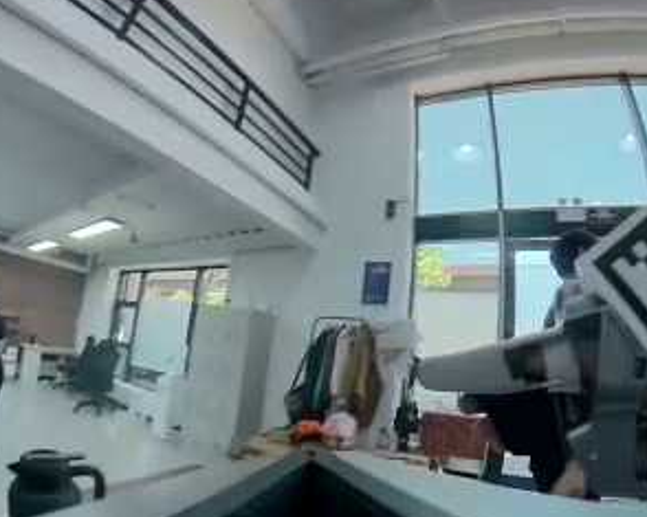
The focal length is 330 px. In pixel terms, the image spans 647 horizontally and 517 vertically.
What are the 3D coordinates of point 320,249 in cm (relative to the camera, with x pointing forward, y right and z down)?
(382.8, -3.7, -10.3)

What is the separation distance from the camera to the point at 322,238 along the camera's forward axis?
12.637ft

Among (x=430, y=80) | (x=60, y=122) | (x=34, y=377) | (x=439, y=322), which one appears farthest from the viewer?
(x=34, y=377)

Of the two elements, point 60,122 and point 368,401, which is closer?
point 60,122

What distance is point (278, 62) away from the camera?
372.9 centimetres

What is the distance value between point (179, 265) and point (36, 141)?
117.23 inches

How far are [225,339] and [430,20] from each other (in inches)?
181.35

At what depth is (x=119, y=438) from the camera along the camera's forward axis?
10.592 ft

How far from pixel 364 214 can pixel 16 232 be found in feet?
18.35

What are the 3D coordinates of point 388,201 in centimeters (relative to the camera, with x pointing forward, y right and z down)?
(360.5, 70.8, -62.8)

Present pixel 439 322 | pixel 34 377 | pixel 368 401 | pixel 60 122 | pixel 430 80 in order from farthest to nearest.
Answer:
pixel 34 377 > pixel 430 80 > pixel 439 322 > pixel 368 401 > pixel 60 122

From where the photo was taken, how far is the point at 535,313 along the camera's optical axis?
9.468 feet

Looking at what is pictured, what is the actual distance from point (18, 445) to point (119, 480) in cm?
125.1

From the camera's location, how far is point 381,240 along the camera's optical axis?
3.51 metres

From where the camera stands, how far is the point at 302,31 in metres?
3.78

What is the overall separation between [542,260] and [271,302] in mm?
2983

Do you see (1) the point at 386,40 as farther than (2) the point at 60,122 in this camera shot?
Yes

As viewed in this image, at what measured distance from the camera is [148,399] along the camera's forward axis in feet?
13.37

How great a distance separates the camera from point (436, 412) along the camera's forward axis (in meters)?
2.62

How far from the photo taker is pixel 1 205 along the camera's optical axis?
3420 millimetres

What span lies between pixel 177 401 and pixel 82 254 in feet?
11.40

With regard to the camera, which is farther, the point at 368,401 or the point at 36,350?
the point at 36,350

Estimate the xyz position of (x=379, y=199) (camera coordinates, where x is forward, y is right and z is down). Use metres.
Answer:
(3.663, 0.621, -0.661)
